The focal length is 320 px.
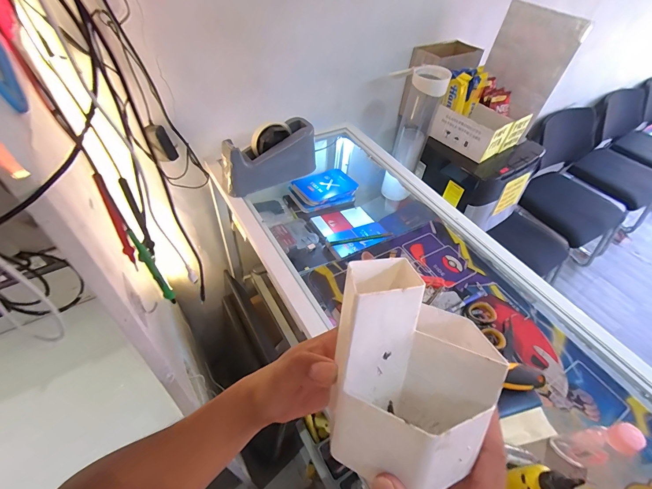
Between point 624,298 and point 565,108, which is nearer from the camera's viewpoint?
point 565,108

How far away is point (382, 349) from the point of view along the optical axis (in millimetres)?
211

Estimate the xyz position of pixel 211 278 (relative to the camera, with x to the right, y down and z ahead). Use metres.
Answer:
(-0.363, 0.108, 1.002)

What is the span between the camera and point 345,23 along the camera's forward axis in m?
0.74

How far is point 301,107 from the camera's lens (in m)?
0.82

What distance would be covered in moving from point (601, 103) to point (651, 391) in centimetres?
182.6

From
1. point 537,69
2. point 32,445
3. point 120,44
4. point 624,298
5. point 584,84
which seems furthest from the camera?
point 624,298

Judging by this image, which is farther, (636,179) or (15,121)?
(636,179)

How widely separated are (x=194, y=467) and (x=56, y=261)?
46.9 cm

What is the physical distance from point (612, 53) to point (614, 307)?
51.18 inches

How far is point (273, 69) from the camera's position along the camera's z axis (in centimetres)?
69.4

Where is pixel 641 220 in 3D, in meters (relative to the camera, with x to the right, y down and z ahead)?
(2.104, -0.157, 2.116)

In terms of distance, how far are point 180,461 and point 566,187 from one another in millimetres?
2032

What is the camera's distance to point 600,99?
5.418ft

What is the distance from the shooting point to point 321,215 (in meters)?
0.92

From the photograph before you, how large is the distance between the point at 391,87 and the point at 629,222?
7.040 feet

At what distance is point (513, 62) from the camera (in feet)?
2.82

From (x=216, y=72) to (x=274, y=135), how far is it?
0.17 m

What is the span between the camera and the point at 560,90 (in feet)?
4.71

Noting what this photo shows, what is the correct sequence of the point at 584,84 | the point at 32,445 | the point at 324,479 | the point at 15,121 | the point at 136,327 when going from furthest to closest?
the point at 584,84 > the point at 324,479 > the point at 32,445 > the point at 136,327 > the point at 15,121

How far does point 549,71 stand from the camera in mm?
815

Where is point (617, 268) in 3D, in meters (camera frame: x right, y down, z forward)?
(1.755, 0.142, 1.907)

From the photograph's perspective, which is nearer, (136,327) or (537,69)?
(136,327)
